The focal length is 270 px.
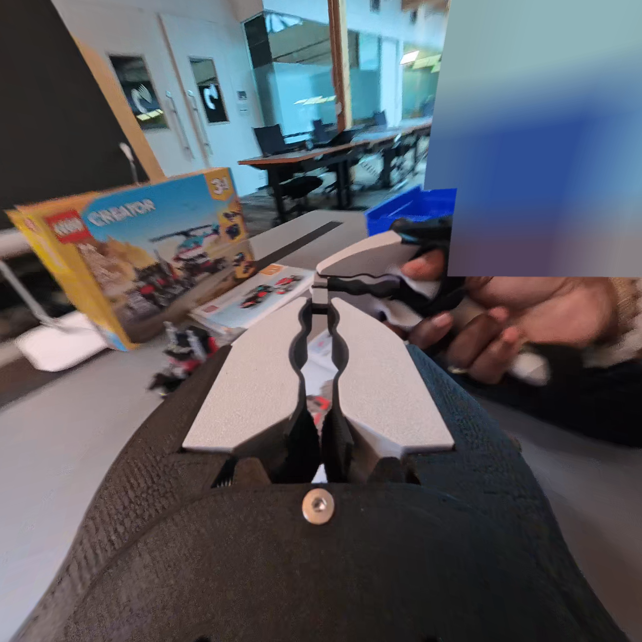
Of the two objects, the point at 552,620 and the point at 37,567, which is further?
the point at 37,567

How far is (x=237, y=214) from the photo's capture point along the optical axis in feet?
1.533

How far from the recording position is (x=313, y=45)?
4685mm

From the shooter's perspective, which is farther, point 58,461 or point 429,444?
point 58,461

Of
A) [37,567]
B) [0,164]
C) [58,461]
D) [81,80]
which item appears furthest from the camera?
[81,80]

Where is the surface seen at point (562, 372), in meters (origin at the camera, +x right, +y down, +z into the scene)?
(0.149, 0.032, 0.165)

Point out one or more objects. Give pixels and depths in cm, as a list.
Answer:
- lego box [139,250]: 35.7 cm
- blue bin [410,208]: 54.4 cm
- grey table [69,451]: 25.7 cm

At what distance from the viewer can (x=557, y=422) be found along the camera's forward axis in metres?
0.221

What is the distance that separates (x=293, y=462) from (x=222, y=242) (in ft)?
1.220

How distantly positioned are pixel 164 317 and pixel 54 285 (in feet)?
4.736

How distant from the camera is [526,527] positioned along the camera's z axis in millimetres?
50

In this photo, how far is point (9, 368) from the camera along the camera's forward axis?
0.379 m

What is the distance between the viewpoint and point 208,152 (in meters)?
4.478

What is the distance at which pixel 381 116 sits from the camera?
425.5 cm

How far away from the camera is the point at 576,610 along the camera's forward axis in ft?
0.134

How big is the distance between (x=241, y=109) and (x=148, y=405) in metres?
5.970

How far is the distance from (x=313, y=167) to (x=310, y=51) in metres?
4.043

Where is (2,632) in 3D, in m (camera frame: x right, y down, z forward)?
(-0.189, 0.185, 0.160)
